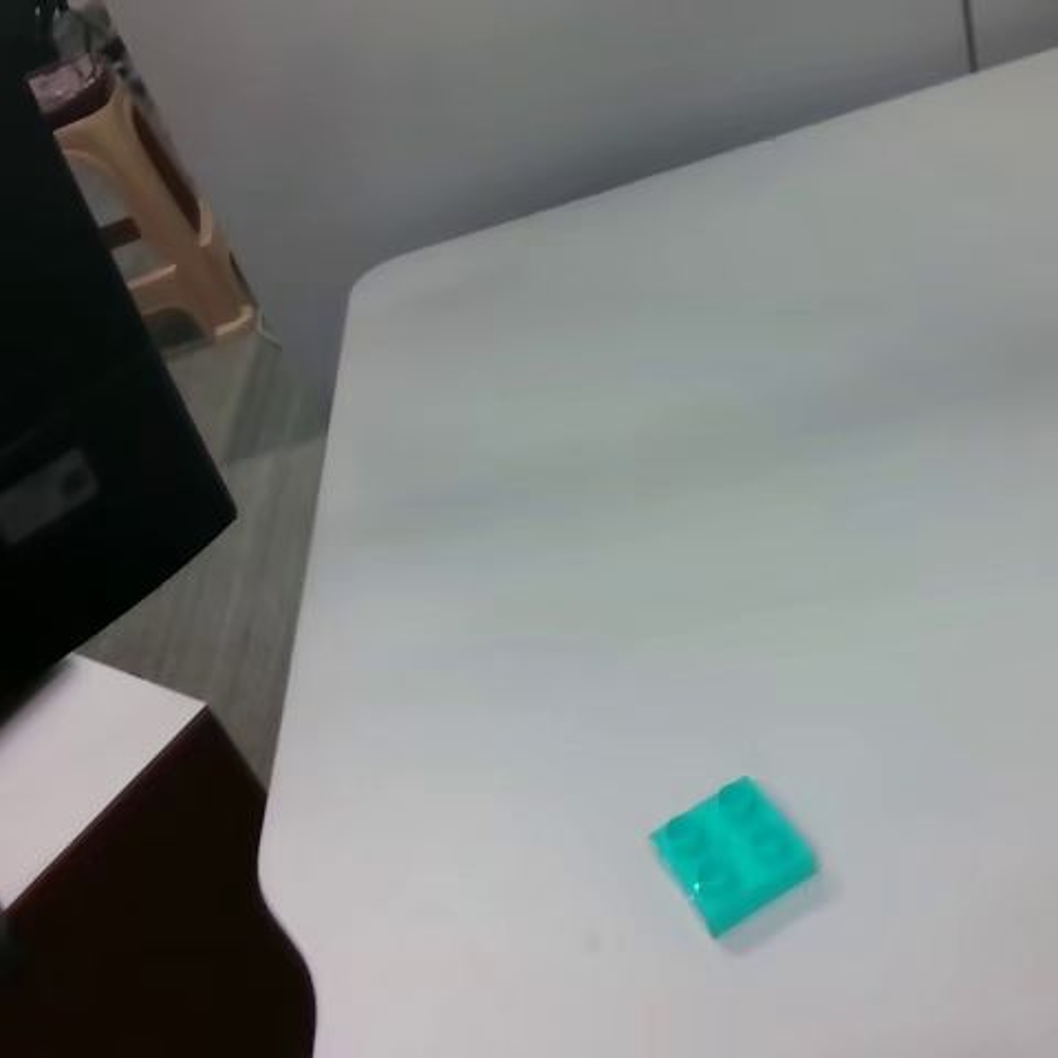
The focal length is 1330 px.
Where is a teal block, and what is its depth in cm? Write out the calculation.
Location: (735, 858)
Opposite edges: (701, 801), (769, 904)
Span in pixels = sqrt((769 - 701)^2 + (904 - 801)^2) = 123 px
True span: about 3.2 cm
Depth = focal length * true span / span in pixels = 1330 * 3.2 / 123 = 34.6 cm
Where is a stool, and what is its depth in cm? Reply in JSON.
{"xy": [137, 190], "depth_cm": 230.7}
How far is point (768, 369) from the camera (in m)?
0.505
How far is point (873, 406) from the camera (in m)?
0.469
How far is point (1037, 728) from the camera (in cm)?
34.5
